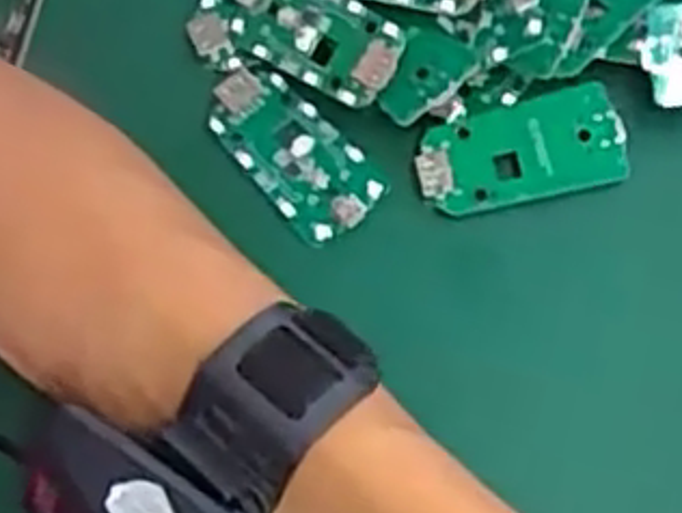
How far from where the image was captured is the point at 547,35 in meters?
0.410

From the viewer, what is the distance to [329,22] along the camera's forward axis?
424 millimetres

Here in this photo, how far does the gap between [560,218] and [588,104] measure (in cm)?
3.7

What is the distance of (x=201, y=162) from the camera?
431mm

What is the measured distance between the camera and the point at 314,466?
0.331 m

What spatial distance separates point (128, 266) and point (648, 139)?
0.167 m

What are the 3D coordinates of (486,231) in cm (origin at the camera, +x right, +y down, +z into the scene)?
(4.5, -0.8, 41.2)

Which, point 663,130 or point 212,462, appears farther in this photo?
point 663,130

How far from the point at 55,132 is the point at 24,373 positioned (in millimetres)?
69

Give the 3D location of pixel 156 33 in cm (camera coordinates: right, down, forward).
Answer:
(-6.3, -7.6, 45.2)

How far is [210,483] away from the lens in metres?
0.331

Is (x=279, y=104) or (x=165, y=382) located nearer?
(x=165, y=382)

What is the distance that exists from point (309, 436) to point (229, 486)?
0.023 m

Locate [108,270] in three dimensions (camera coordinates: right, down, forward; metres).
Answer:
(-0.061, 0.004, 0.356)

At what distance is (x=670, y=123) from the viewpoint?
412 millimetres

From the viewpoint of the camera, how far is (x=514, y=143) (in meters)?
0.414

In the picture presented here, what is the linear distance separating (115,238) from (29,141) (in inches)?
1.48

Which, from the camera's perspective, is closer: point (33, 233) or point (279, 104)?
point (33, 233)

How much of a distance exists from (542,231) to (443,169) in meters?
0.036

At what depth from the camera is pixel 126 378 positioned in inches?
14.15

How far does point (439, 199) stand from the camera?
0.415m
